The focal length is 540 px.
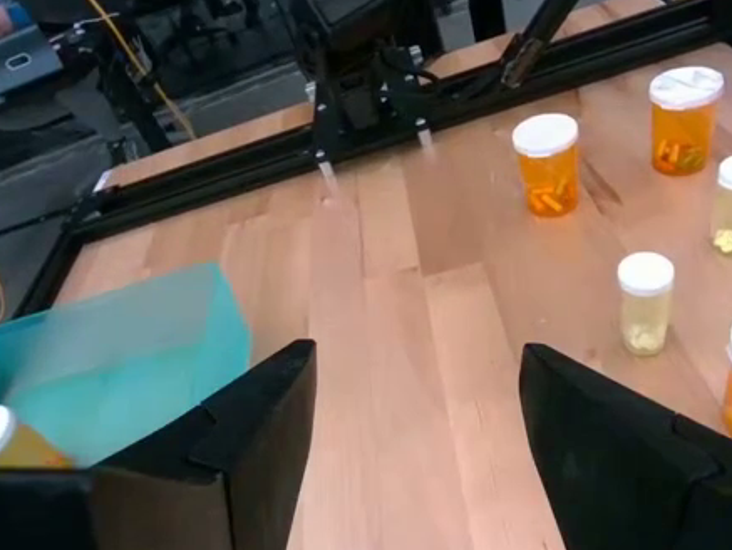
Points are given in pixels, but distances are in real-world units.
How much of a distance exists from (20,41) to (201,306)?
65.62 inches

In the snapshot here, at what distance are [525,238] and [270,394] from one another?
362 mm

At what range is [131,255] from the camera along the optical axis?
58.7 centimetres

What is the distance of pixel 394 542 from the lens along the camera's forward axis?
0.938 ft

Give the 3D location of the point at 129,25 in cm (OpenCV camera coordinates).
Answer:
(-90.0, -94.9, 206.5)

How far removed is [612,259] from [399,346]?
15.9 cm

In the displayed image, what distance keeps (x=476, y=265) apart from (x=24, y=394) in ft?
1.32

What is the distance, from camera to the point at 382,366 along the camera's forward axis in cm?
37.1

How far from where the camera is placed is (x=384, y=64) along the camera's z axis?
21.46 inches

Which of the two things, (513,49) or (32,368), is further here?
(513,49)

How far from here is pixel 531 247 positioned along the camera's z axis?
40.5cm

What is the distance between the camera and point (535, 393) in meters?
0.10

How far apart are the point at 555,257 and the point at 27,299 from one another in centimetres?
51.9

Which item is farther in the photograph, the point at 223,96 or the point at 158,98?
the point at 223,96

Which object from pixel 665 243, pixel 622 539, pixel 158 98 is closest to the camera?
pixel 622 539

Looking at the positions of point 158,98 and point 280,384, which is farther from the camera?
point 158,98

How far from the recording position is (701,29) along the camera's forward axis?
51.3cm

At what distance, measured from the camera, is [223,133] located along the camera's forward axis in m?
0.72

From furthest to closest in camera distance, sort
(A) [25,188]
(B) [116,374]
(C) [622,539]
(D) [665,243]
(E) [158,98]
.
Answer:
(A) [25,188], (E) [158,98], (B) [116,374], (D) [665,243], (C) [622,539]

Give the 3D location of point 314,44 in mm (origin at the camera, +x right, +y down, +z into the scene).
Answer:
(-47, -209, 491)

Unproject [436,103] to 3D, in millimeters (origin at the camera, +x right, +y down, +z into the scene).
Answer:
(73, -178, 560)

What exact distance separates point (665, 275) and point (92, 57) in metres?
2.01

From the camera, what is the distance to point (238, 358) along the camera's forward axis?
1.303ft
